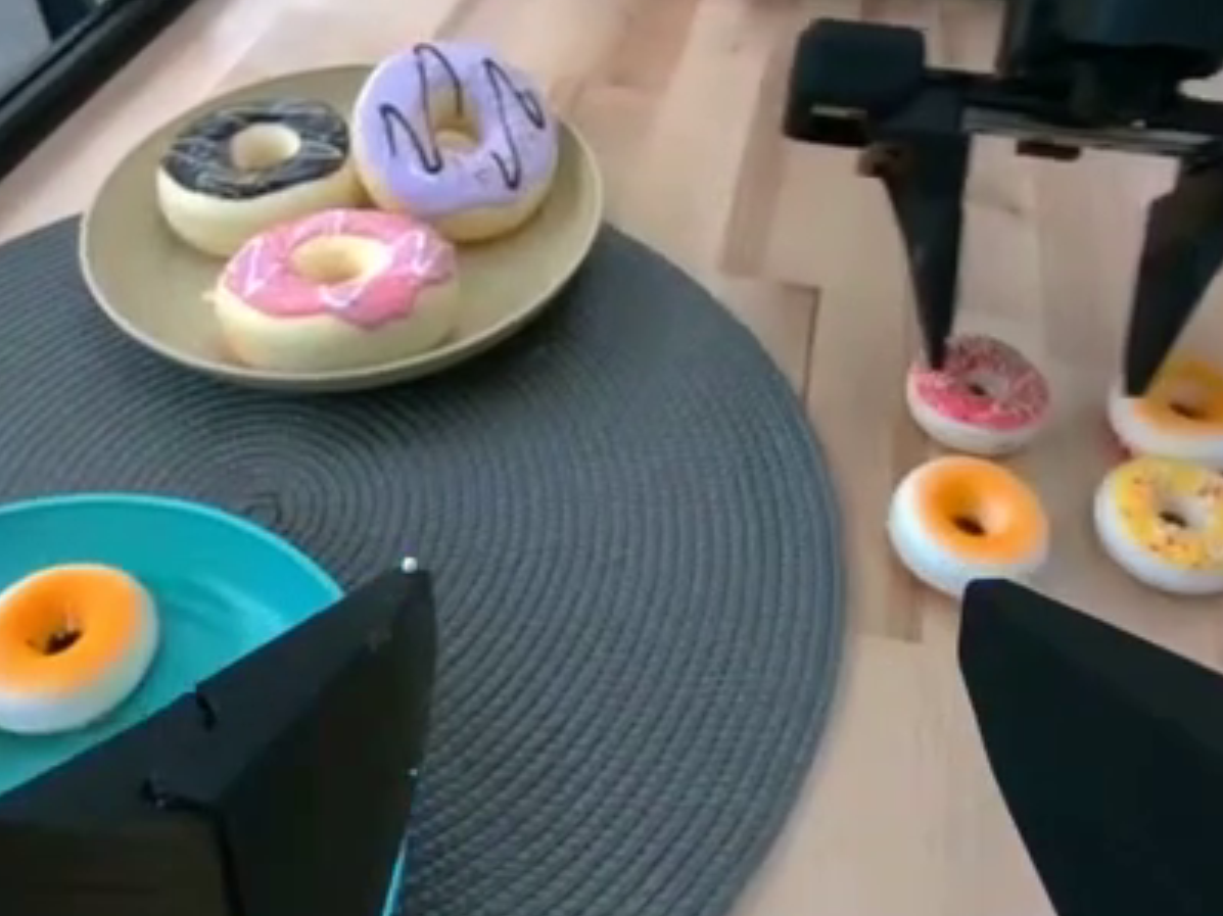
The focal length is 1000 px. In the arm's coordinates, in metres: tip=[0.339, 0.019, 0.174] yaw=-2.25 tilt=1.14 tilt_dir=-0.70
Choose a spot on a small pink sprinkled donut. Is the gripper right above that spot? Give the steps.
Small pink sprinkled donut: at (976, 402)
Where the gripper would land: below the picture
Error right in the picture ≈ 0.115 m
Error up in the picture ≈ 0.183 m
Picture right, in the arm's axes = (cos(yaw), sin(yaw)) = (cos(-2.25), sin(-2.25)) = (-0.628, -0.778)
Picture up, in the arm's axes = (-sin(yaw), cos(yaw)) = (0.778, -0.628)
Move = error right × picture right + error up × picture up = 0.115 × (-0.628, -0.778) + 0.183 × (0.778, -0.628) = (0.070, -0.204) m
New position = tip + move = (0.339, 0.019) + (0.070, -0.204) = (0.409, -0.185) m
Distance to move = √(0.070² + (-0.204)²) = 0.216 m
Lined up (within 0.02 m)? 0.216 ≥ 0.02, so no
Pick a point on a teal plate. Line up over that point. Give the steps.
Teal plate: at (234, 586)
Where the gripper would land: below the picture
Error right in the picture ≈ -0.117 m
Error up in the picture ≈ 0.110 m
Picture right, in the arm's axes = (cos(yaw), sin(yaw)) = (cos(-2.25), sin(-2.25)) = (-0.628, -0.778)
Picture up, in the arm's axes = (-sin(yaw), cos(yaw)) = (0.778, -0.628)
Move = error right × picture right + error up × picture up = -0.117 × (-0.628, -0.778) + 0.110 × (0.778, -0.628) = (0.159, 0.022) m
New position = tip + move = (0.339, 0.019) + (0.159, 0.022) = (0.498, 0.041) m
Distance to move = √(0.159² + 0.022²) = 0.161 m
Lined up before moving (within 0.02 m)? 0.161 ≥ 0.02, so no
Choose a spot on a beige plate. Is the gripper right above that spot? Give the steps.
Beige plate: at (145, 277)
Where the gripper would land: below the picture
Error right in the picture ≈ -0.184 m
Error up in the picture ≈ 0.244 m
Picture right, in the arm's axes = (cos(yaw), sin(yaw)) = (cos(-2.25), sin(-2.25)) = (-0.628, -0.778)
Picture up, in the arm's axes = (-sin(yaw), cos(yaw)) = (0.778, -0.628)
Move = error right × picture right + error up × picture up = -0.184 × (-0.628, -0.778) + 0.244 × (0.778, -0.628) = (0.305, -0.010) m
New position = tip + move = (0.339, 0.019) + (0.305, -0.010) = (0.644, 0.009) m
Distance to move = √(0.305² + (-0.010)²) = 0.305 m
Lined up (within 0.02 m)? 0.305 ≥ 0.02, so no
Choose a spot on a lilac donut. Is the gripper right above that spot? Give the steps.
Lilac donut: at (452, 117)
Where the gripper would land: below the picture
Error right in the picture ≈ -0.073 m
Error up in the picture ≈ 0.306 m
Picture right, in the arm's axes = (cos(yaw), sin(yaw)) = (cos(-2.25), sin(-2.25)) = (-0.628, -0.778)
Picture up, in the arm's axes = (-sin(yaw), cos(yaw)) = (0.778, -0.628)
Move = error right × picture right + error up × picture up = -0.073 × (-0.628, -0.778) + 0.306 × (0.778, -0.628) = (0.284, -0.135) m
New position = tip + move = (0.339, 0.019) + (0.284, -0.135) = (0.623, -0.116) m
Distance to move = √(0.284² + (-0.135)²) = 0.314 m
Lined up (within 0.02 m)? 0.314 ≥ 0.02, so no
